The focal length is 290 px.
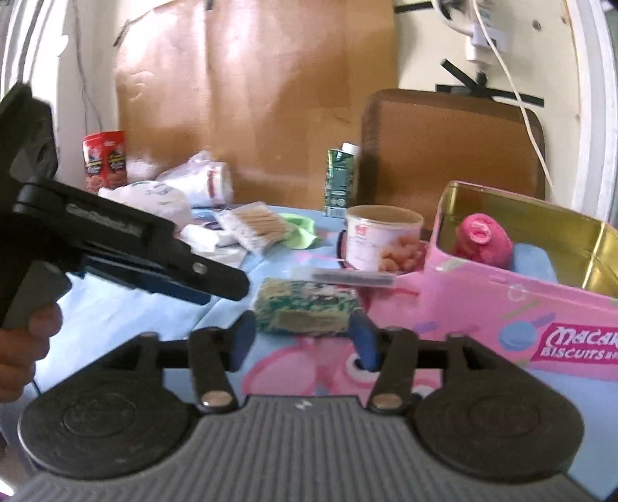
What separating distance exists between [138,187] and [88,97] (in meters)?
0.622

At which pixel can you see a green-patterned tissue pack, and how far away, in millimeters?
[305,305], 188 millimeters

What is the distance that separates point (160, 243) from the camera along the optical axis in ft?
0.364

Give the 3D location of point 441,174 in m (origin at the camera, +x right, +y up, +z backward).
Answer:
(0.229, 0.128, -0.432)

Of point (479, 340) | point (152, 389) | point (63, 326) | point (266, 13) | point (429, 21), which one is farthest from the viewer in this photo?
point (266, 13)

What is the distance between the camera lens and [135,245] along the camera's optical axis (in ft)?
0.346

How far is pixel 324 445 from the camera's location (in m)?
0.044

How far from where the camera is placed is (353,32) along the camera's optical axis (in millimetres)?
384

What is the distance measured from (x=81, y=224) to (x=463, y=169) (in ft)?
1.629

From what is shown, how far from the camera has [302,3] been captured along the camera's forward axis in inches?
15.11

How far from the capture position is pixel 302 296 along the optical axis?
7.62 inches

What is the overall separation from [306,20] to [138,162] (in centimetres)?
54.3

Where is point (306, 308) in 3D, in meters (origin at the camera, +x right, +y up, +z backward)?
(0.001, -0.037, -0.186)

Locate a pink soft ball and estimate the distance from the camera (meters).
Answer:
(483, 239), 0.230 meters

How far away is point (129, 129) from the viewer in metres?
0.624

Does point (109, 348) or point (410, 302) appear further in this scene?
point (410, 302)

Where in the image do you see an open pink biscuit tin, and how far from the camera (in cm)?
(502,309), 14.3 cm

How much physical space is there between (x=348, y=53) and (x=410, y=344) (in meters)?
0.493

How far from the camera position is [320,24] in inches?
15.50

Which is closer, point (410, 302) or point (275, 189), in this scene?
point (410, 302)
